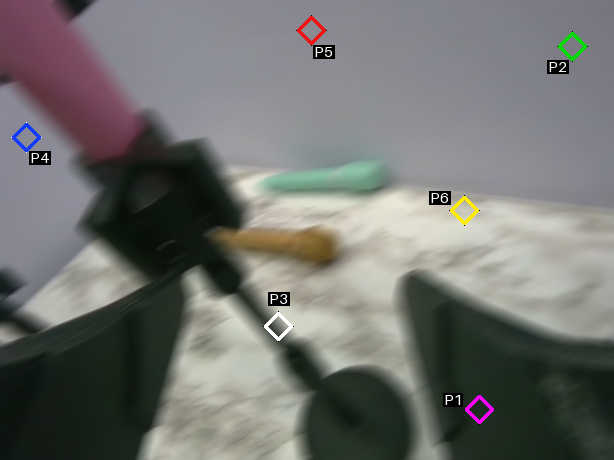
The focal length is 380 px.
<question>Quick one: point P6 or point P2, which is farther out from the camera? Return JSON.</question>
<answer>{"estimate": "point P6"}</answer>
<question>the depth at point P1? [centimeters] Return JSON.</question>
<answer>{"estimate_cm": 8.2}</answer>
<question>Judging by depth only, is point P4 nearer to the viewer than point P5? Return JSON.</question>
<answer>{"estimate": false}</answer>
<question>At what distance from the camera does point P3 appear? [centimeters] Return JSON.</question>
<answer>{"estimate_cm": 24.0}</answer>
